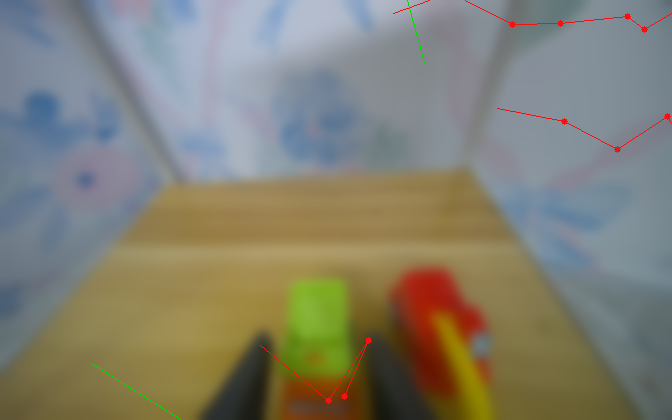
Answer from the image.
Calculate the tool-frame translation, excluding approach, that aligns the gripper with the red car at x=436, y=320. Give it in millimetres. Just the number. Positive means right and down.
+49, -8
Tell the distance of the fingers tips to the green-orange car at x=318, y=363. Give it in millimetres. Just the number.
11
